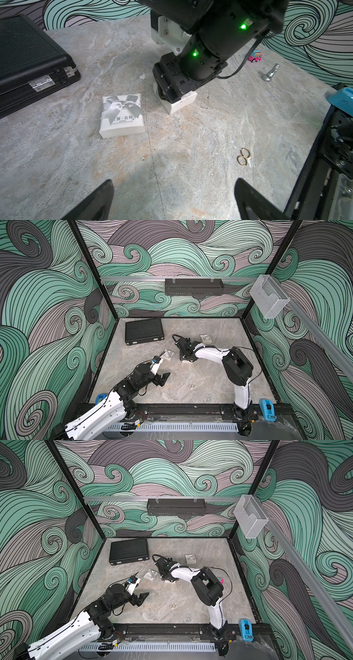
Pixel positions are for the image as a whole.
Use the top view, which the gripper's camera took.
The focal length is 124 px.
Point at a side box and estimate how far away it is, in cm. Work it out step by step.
Location: (122, 116)
Edge pixels: (100, 118), (142, 113)
Span in the image = √((142 − 100)² + (118 − 113)²) = 42 px
Real span ≈ 7.2 cm
Distance from the camera = focal length × real span ÷ span in the image = 124 × 7.2 ÷ 42 = 21.3 cm
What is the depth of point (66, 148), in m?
0.221
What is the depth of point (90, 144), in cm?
23.0
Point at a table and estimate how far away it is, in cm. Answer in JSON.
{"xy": [191, 133], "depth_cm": 27.2}
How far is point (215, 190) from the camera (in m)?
0.220
